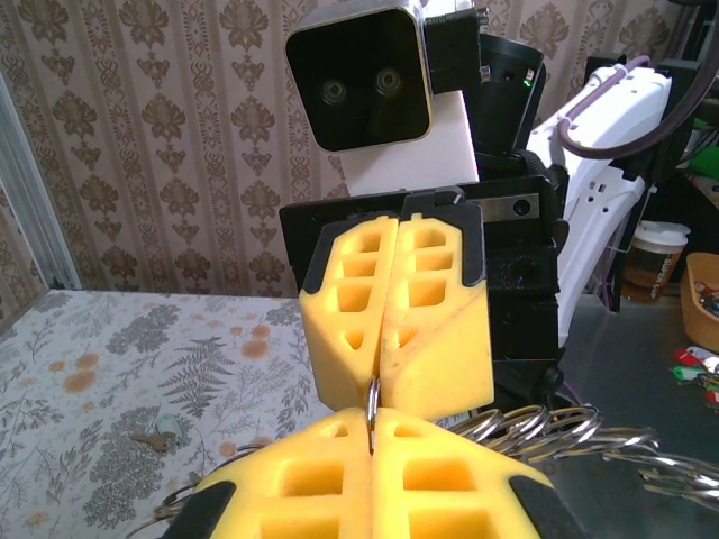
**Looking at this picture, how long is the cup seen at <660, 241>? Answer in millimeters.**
Around 146 mm long.

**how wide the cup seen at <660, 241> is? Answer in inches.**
I'd estimate 3.2 in.

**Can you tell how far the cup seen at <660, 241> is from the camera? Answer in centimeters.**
The cup seen at <660, 241> sits about 73.1 cm away.

